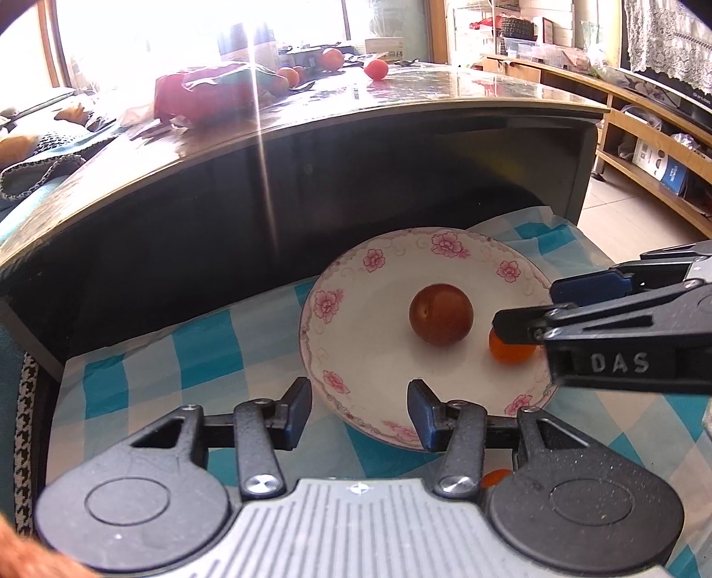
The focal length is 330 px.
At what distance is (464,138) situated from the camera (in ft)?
0.73

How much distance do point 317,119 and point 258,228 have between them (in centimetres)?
8.7

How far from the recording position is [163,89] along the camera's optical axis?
180 mm

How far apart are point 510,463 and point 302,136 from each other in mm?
232

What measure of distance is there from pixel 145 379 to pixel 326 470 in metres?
0.16

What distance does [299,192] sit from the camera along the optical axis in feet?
0.70

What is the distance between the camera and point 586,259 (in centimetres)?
25.6

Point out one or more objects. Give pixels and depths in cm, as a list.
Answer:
- dark table (401, 102): 18.6 cm
- dark brown-red fruit (441, 315): 20.3 cm
- small orange fruit (512, 354): 18.8 cm

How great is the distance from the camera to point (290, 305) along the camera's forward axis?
9.93 inches

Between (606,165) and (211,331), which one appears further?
(606,165)

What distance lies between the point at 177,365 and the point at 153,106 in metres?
0.21

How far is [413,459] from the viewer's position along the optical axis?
17.8cm

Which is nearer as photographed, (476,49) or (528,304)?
(528,304)

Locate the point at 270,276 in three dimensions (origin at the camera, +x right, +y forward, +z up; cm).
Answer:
(-7.0, 25.7, 2.5)

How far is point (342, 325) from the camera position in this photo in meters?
0.23

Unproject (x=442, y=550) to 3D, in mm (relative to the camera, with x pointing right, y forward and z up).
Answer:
(13, 40, -38)

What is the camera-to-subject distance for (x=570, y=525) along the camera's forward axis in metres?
0.04

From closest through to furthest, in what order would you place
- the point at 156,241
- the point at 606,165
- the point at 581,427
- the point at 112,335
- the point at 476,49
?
the point at 581,427 < the point at 156,241 < the point at 112,335 < the point at 606,165 < the point at 476,49
